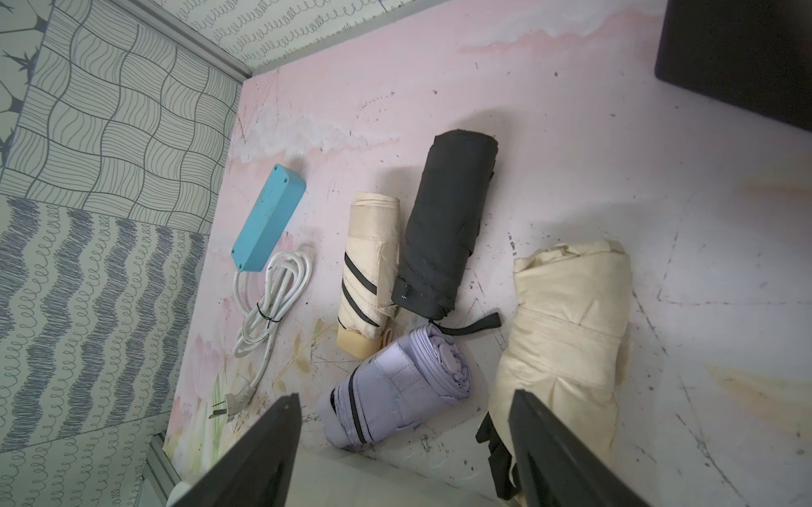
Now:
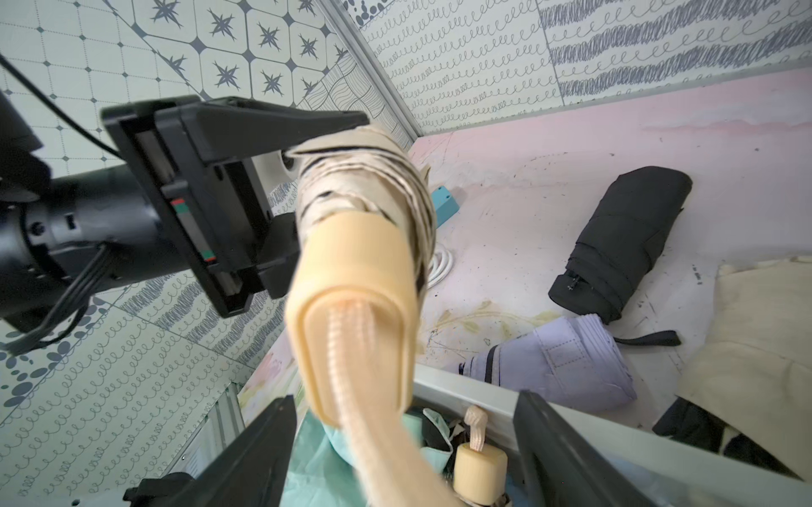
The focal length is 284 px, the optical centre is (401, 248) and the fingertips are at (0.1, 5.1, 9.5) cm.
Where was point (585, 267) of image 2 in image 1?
[412, 273]
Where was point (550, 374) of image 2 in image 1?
[398, 399]
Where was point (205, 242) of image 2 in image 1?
out of view
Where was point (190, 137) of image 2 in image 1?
out of view
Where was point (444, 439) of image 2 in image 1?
out of view
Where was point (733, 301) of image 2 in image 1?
[522, 306]
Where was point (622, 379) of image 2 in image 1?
[453, 389]
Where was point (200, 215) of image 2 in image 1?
out of view
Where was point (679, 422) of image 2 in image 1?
[488, 435]
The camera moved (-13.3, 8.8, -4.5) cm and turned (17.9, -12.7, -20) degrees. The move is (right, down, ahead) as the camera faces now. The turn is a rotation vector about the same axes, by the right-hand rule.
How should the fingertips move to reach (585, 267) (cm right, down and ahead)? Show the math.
Match in image 1: (412, 273)
Lens distortion: small
With the camera's turn undone = (412, 273) rotated by (-17.9, 12.7, 20) degrees = (452, 383)
Disparity in x = 452 - 585 = -133 px
Pixels from centre = 452 - 401 = 51 px
Depth = (focal length * move right - pixels from centre * move ahead) / disparity = (284 * (-13.3) - 51 * (-4.5)) / (-133) = (-3777.2 - (-229.5)) / (-133) = -3547.7 / (-133) = 26.7 cm
Right of the camera = (x - centre x) * depth / focal length = (585 - 401) * 26.7 / 284 = 17.3 cm
Down from the camera = (y - centre y) * depth / focal length = (267 - 248) * 26.7 / 284 = 1.8 cm
Offset = (right, down, depth) - fingertips = (17.3, 1.8, 26.7) - (0.1, 5.1, 9.5) = (17.2, -3.3, 17.2) cm
Would closing now pinch that exact spot? no
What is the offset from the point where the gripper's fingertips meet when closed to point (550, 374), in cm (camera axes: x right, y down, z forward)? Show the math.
Match in image 1: (398, 399)
Lens distortion: small
With the camera's turn undone = (398, 399) rotated by (-17.9, 12.7, 20) degrees = (384, 538)
Disparity in x = 384 - 550 = -166 px
Pixels from centre = 384 - 401 = -17 px
Depth = (focal length * move right - pixels from centre * move ahead) / disparity = (284 * (-13.3) - (-17) * (-4.5)) / (-166) = (-3777.2 - 76.5) / (-166) = -3853.7 / (-166) = 23.2 cm
Right of the camera ~ 12.1 cm
Down from the camera ~ 9.7 cm
Offset = (right, down, depth) - fingertips = (12.1, 9.7, 23.2) - (0.1, 5.1, 9.5) = (12.0, 4.6, 13.7) cm
Would closing now pinch that exact spot? no
